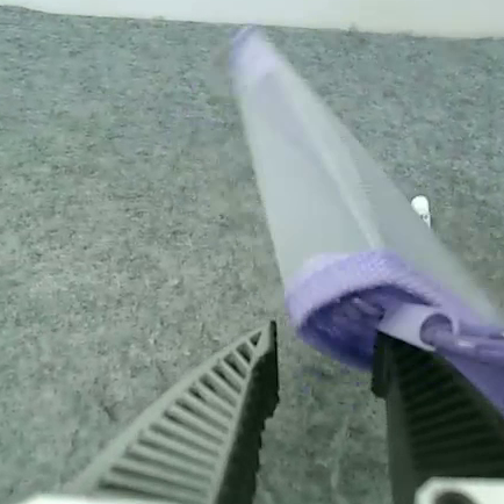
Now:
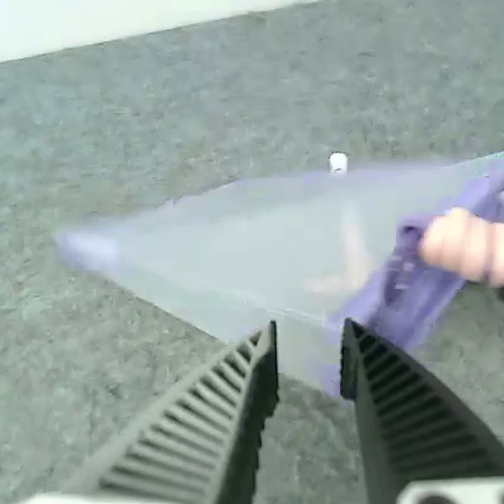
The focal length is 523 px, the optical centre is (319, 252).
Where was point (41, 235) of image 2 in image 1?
[77, 205]
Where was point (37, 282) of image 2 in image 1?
[58, 258]
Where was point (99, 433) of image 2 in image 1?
[78, 459]
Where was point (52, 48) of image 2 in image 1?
[141, 14]
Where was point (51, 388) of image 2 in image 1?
[39, 387]
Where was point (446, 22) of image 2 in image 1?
out of view
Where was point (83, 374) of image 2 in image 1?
[80, 379]
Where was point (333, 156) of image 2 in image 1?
[417, 200]
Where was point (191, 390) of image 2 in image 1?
on the gripper
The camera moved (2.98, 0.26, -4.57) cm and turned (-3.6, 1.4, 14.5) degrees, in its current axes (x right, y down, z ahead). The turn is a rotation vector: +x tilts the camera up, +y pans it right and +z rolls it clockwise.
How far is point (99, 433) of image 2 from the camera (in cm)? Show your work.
Match in image 1: (78, 459)
Lens distortion: small
Without the rotation = (78, 459) rotated by (3.6, -1.4, -14.5) degrees = (124, 478)
Parallax in y = 478 - 433 = 45 px
Pixels from centre = 478 - 252 = 226 px
Depth = (focal length * move down - pixels from centre * move ahead) / parallax = (523 * 0.26 - 226 * (-4.57)) / 45 = (135.98 - (-1032.82)) / 45 = 1168.8 / 45 = 26.0 cm
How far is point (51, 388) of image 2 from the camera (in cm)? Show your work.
Match in image 1: (39, 387)
Lens distortion: small
Without the rotation = (39, 387) rotated by (3.6, -1.4, -14.5) degrees = (66, 421)
Parallax in y = 421 - 388 = 33 px
Pixels from centre = 421 - 252 = 169 px
Depth = (focal length * move down - pixels from centre * move ahead) / parallax = (523 * 0.26 - 169 * (-4.57)) / 33 = (135.98 - (-772.33)) / 33 = 908.31 / 33 = 27.5 cm
